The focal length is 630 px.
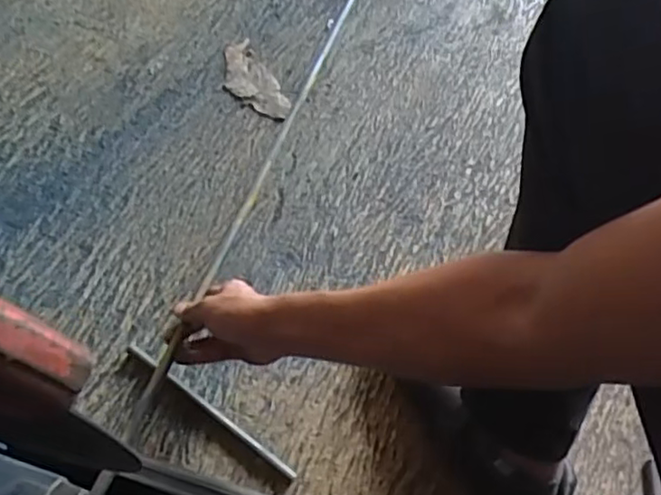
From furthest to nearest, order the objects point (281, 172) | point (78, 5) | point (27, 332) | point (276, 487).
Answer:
point (78, 5), point (281, 172), point (276, 487), point (27, 332)

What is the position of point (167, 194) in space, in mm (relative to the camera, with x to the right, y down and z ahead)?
(-202, -66, 782)

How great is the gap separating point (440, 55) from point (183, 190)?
0.440 m

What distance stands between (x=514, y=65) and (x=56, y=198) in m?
0.666

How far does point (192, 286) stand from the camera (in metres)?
0.725

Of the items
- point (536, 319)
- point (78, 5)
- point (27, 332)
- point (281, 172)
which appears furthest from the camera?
point (78, 5)

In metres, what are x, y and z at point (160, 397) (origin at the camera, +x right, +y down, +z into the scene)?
(-0.176, 0.156, 0.652)

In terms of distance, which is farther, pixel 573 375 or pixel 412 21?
pixel 412 21

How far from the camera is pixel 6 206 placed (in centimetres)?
75.9

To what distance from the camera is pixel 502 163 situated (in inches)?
33.38

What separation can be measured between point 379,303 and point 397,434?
25.5 cm

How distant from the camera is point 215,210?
0.777 metres

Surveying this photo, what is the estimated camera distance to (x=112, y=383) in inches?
26.05

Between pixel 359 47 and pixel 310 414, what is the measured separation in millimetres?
550

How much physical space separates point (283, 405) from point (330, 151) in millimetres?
343

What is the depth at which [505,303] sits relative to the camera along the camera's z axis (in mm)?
398

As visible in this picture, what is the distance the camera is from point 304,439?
0.647m

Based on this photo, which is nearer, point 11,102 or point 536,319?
point 536,319

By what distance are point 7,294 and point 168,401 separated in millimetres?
227

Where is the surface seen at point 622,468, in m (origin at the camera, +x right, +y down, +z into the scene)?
(0.306, 0.232, 0.660)

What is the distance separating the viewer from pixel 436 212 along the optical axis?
799 millimetres

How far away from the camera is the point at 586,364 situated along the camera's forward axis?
1.179 ft

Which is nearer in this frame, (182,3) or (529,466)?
(529,466)
